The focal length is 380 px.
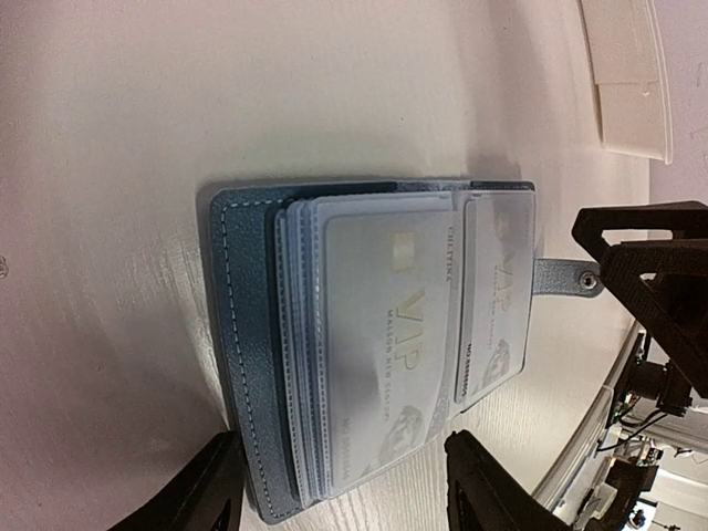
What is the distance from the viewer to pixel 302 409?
0.315ft

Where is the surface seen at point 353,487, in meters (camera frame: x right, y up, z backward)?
(0.003, -0.075, -0.109)

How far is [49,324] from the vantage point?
2.55 inches

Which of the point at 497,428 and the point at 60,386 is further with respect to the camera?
the point at 497,428

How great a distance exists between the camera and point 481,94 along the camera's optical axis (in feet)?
0.481

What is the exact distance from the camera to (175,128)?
0.077 meters

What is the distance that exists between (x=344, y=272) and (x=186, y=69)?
6.4cm

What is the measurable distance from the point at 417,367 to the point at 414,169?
0.067 m

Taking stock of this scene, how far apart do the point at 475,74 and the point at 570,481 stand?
484mm

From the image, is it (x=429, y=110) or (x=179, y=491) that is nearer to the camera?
(x=179, y=491)

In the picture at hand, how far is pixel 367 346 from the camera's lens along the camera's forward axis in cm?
10.4

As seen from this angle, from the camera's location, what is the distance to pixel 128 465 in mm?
78

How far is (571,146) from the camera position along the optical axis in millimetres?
220

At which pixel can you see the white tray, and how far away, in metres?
[631,76], 0.223 metres

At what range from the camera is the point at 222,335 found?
0.086m

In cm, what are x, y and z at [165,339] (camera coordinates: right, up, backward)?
(-4.3, -1.9, -8.2)

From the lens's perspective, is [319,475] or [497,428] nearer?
[319,475]

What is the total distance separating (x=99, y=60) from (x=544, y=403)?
0.325 meters
